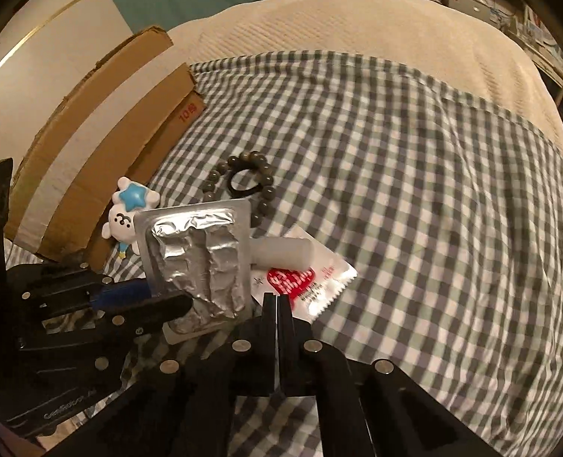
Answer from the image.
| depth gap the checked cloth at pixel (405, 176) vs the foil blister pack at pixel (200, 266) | 0.05m |
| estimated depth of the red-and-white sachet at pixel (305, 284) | 0.15m |
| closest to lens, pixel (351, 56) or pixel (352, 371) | pixel (352, 371) |
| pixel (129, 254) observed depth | 0.20m |
